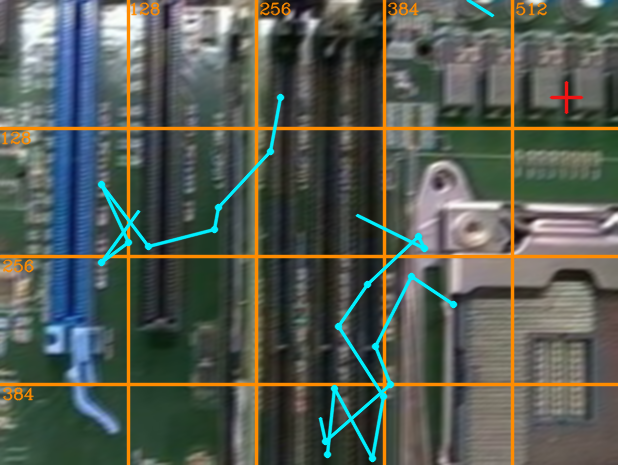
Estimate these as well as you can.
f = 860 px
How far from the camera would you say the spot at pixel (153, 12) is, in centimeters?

20.4 cm

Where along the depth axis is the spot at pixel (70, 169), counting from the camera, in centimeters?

19.7 cm

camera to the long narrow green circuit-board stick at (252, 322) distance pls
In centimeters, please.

20.0 cm

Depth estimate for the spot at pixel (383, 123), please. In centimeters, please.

21.6 cm

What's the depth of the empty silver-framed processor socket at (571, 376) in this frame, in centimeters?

21.2 cm

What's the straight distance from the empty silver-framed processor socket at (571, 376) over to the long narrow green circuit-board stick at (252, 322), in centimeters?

7.8 cm

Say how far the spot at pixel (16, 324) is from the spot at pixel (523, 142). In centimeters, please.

13.0 cm

